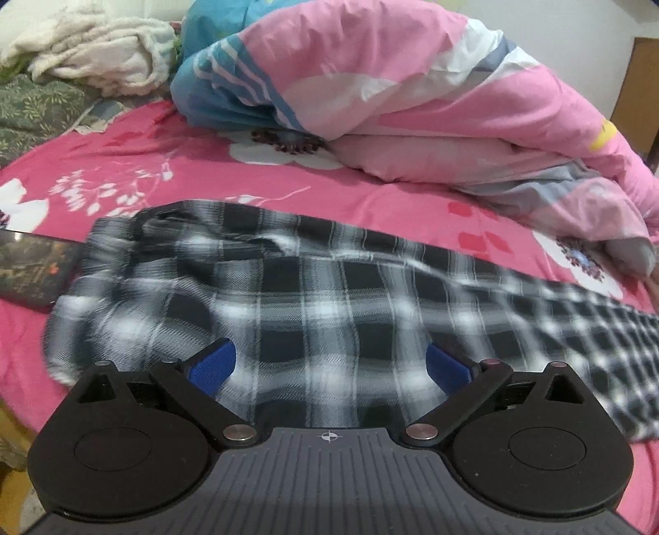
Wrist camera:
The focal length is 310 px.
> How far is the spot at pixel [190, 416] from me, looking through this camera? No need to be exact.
Estimated at 7 cm.
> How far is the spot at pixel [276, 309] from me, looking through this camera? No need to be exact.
Estimated at 20 cm.
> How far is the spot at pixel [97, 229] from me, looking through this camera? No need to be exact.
Estimated at 17 cm.
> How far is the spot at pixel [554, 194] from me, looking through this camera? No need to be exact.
Estimated at 43 cm.
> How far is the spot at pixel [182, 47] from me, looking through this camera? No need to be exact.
Estimated at 47 cm.
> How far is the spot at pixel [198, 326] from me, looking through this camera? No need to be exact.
Estimated at 16 cm.
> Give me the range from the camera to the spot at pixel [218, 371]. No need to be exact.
Somewhere near 11 cm.
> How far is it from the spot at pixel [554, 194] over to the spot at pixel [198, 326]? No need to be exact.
Looks like 57 cm.
